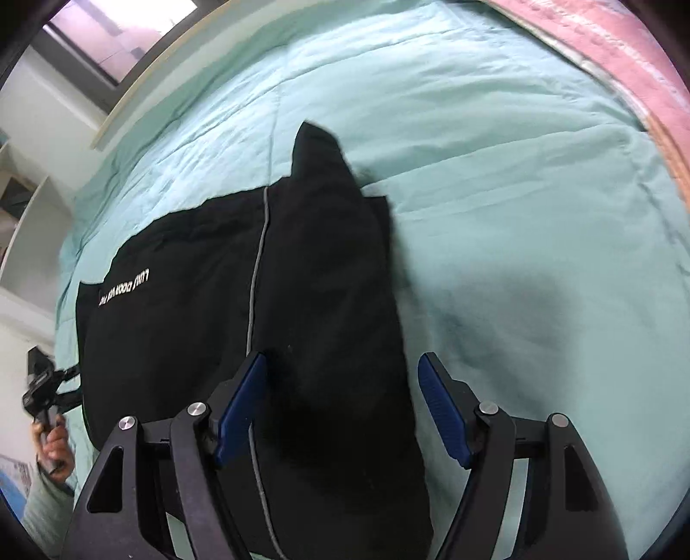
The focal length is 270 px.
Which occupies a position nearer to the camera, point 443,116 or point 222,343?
point 222,343

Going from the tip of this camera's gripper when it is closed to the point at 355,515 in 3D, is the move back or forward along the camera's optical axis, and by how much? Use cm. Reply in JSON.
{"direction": "back", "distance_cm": 3.7}

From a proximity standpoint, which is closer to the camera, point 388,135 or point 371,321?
point 371,321

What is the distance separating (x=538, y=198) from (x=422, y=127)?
0.430ft

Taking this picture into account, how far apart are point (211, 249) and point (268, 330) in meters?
0.108

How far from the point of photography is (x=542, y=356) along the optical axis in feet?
0.416

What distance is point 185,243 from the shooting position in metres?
0.200

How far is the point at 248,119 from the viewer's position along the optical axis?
1.185 ft

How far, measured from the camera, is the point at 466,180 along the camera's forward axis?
0.184m

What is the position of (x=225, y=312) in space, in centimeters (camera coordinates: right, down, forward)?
(-8.4, 1.8, 17.5)

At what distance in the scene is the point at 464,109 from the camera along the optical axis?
206 millimetres

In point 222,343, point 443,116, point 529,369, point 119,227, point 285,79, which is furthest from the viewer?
point 119,227

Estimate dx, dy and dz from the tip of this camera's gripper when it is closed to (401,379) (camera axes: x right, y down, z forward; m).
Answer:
(0.029, 0.012, 0.001)

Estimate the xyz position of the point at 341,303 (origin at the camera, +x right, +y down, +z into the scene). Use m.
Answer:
(-0.001, 0.008, 0.141)

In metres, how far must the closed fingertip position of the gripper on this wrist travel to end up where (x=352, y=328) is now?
0.017

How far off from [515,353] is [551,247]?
0.078 m

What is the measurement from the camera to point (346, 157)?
0.802 ft

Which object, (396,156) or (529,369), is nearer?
(529,369)

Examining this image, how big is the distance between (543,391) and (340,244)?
15.7 cm

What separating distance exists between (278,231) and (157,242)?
142 millimetres

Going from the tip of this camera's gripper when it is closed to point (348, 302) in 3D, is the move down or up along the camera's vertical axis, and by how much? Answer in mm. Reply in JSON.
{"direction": "up", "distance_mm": 29}

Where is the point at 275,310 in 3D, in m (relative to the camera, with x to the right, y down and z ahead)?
(-0.037, 0.012, 0.138)

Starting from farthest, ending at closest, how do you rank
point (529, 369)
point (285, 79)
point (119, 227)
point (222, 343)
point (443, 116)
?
point (119, 227) → point (285, 79) → point (443, 116) → point (222, 343) → point (529, 369)

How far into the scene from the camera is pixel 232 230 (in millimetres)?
202

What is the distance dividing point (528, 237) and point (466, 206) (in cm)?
5.3

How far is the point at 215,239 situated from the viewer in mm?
200

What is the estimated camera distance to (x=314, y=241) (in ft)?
0.502
